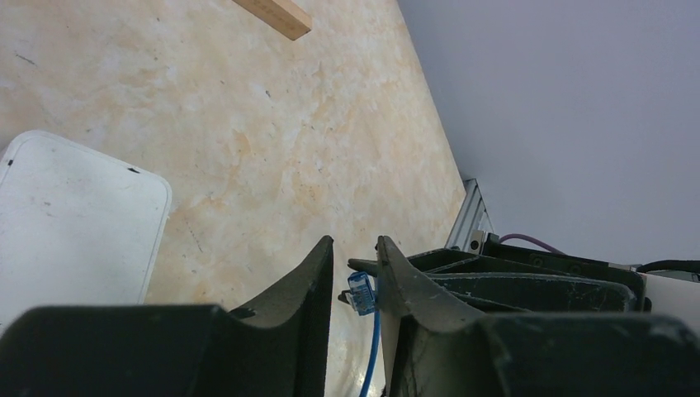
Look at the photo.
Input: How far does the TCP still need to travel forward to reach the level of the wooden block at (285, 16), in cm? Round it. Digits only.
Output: 24
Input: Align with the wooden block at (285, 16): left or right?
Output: left
